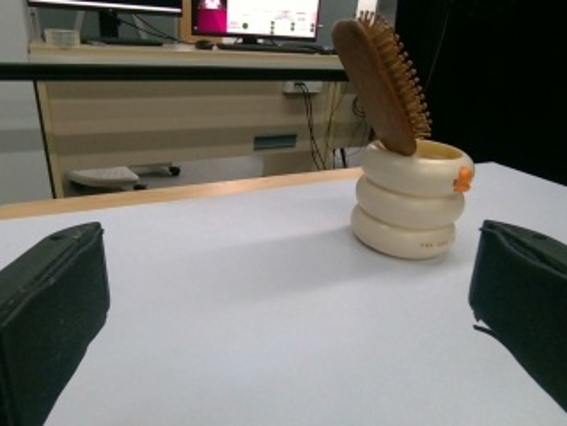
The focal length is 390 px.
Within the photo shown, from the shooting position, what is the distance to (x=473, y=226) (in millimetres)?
478

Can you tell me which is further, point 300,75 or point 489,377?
point 300,75

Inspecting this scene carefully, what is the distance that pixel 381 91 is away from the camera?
31.4cm

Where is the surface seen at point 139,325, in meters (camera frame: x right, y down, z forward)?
(-0.102, 0.079, 0.262)

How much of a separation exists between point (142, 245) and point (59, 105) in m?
1.145

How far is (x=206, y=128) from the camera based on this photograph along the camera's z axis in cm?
152.6

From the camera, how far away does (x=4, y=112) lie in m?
1.146

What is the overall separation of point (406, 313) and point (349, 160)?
5.532 ft

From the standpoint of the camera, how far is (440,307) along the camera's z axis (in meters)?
0.322

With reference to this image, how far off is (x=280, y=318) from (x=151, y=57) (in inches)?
49.32

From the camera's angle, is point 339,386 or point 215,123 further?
point 215,123

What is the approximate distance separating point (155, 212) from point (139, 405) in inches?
10.02

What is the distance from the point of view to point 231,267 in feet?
1.128

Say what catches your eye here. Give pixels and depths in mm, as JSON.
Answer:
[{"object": "wooden desk", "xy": [163, 114], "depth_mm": 1418}, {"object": "cream ringed cup", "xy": [410, 203], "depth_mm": 358}, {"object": "brown wooden hairbrush", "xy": [381, 73], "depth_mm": 306}]

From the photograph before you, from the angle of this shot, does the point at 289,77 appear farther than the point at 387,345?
Yes

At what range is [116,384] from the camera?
0.216 m

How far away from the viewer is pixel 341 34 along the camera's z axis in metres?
0.314

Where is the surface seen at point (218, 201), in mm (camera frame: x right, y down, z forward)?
(-81, -14, 473)
